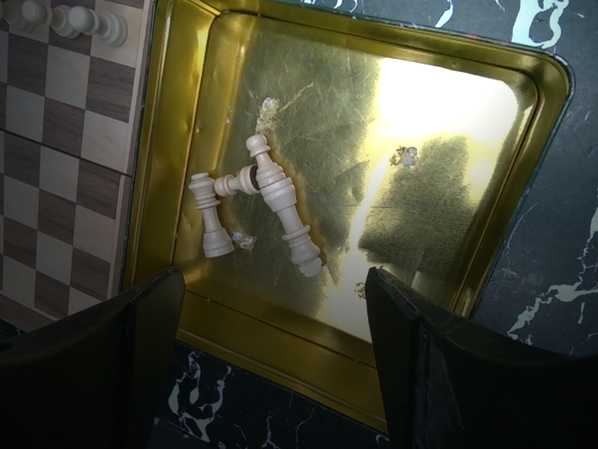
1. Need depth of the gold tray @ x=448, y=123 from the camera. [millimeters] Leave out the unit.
193
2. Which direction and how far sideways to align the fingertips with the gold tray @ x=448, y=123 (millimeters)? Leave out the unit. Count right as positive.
+83
